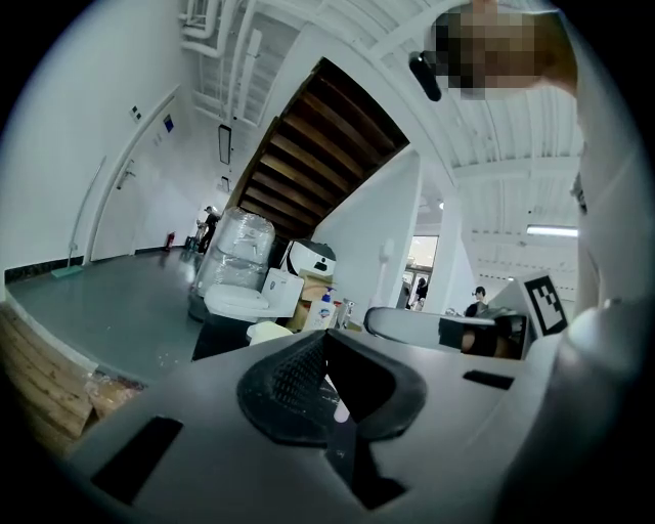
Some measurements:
**In terms of distance to the camera, which is greater: the cup at pixel (268, 331) or the spot at pixel (317, 278)?**
spot at pixel (317, 278)

**How much greater is the camera distance to the spot at pixel (312, 226) than to the spot at pixel (252, 182), in m? A rough figure will do.**
0.6

**How far away from the viewer does the spot at pixel (302, 145) sit, in m? A rough figure will do.**
1.6

**What is the depth value of the spot at pixel (387, 160), in m? A rough figure will do.**
1.6

**For the log: distance between the cup at pixel (268, 331) and the spot at pixel (387, 160), in m? A rough figure will do.**
2.0

**I'd like the distance from the camera to the spot at pixel (464, 187). Answer in m. A rough figure will do.**
1.6

